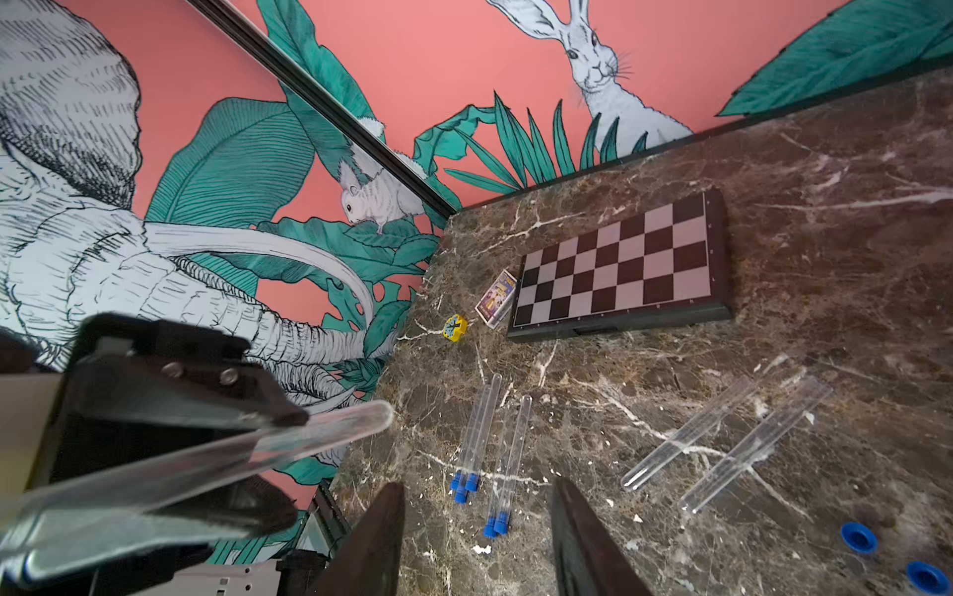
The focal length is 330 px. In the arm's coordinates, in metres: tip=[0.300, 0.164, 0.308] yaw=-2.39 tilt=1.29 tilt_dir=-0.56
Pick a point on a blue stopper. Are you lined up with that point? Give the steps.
Blue stopper: pixel (858, 537)
Where the gripper would land, going straight down: (730, 581)
Error right in the image ≈ 0.086 m
Error up in the image ≈ 0.017 m
Image right, in the arm's axes = (cos(yaw), sin(yaw)) = (cos(-2.39), sin(-2.39)) = (-0.731, -0.683)
Image up, in the arm's axes = (-sin(yaw), cos(yaw)) = (0.683, -0.731)
Move = error right · image right + error up · image up = 0.086 · (-0.731, -0.683) + 0.017 · (0.683, -0.731) = (-0.051, -0.071) m
New position = tip + move = (0.300, 0.164) + (-0.051, -0.071) = (0.249, 0.093) m
Length of the move = √((-0.051)² + (-0.071)²) = 0.087 m
Lined up (within 0.02 m)? 0.087 ≥ 0.02, so no
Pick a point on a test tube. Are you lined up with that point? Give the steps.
Test tube: pixel (504, 507)
Where the gripper would land, going straight down: (730, 581)
Error right in the image ≈ -0.220 m
Error up in the image ≈ 0.080 m
Image right, in the arm's axes = (cos(yaw), sin(yaw)) = (cos(-2.39), sin(-2.39)) = (-0.731, -0.683)
Image up, in the arm's axes = (-sin(yaw), cos(yaw)) = (0.683, -0.731)
Move = error right · image right + error up · image up = -0.220 · (-0.731, -0.683) + 0.080 · (0.683, -0.731) = (0.215, 0.092) m
New position = tip + move = (0.300, 0.164) + (0.215, 0.092) = (0.515, 0.256) m
Length of the move = √(0.215² + 0.092²) = 0.234 m
Lined up (within 0.02 m)? 0.234 ≥ 0.02, so no
